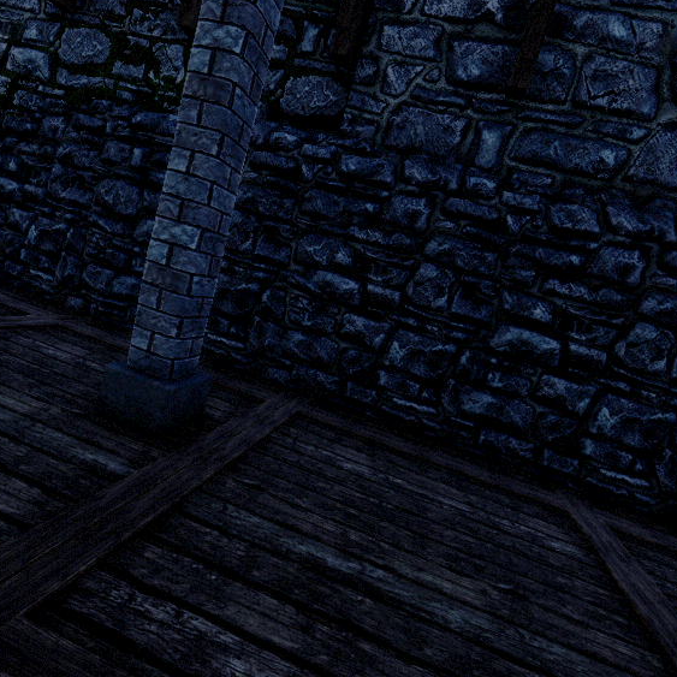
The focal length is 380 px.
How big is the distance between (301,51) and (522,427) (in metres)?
5.20

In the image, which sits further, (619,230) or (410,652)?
(619,230)

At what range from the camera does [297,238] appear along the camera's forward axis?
4.57 metres

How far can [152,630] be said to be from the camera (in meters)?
1.37

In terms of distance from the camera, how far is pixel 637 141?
404 centimetres

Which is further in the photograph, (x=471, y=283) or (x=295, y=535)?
(x=471, y=283)

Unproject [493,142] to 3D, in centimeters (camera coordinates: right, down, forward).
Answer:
(175, -220, 437)

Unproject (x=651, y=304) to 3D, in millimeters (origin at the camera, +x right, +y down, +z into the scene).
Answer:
(3087, -328, 3738)

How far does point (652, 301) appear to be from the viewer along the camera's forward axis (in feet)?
12.3

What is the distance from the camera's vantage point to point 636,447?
3.76m

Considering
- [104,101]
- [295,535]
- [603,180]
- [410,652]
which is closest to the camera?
[410,652]

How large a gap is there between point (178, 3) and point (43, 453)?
5.95 metres

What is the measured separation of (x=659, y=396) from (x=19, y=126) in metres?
9.02

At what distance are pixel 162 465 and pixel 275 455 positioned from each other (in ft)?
2.77

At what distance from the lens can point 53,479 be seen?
2.00 m

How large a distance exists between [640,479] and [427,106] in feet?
15.2

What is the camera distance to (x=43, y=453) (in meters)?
2.18

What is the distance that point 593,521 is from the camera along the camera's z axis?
128 inches

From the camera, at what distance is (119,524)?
1.77 meters

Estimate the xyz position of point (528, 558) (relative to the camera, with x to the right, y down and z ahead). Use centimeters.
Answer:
(126, 146, 248)

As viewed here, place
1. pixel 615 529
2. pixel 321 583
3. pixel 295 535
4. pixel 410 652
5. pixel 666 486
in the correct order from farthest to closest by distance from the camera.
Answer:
pixel 666 486
pixel 615 529
pixel 295 535
pixel 321 583
pixel 410 652

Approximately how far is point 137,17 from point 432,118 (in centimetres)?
431

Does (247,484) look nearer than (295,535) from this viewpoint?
No
